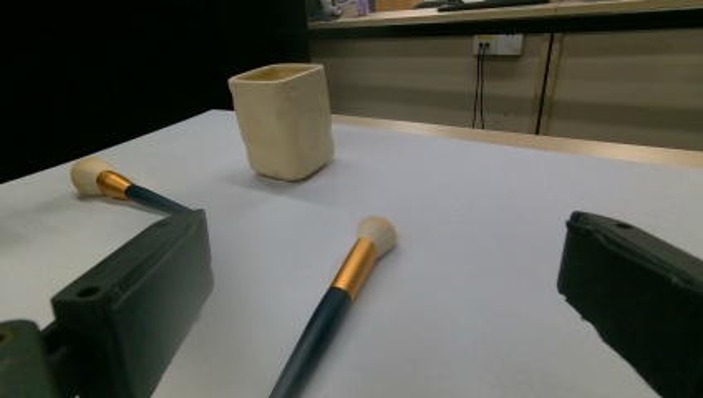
**Question:** If objects in the photo were listed from top to bottom, which of the cup or the copper ferrule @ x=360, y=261 would come later?
**Answer:** the copper ferrule

**Question:** If told to leave out the wider object, which of the copper ferrule or the cup would you keep?
**Answer:** the copper ferrule

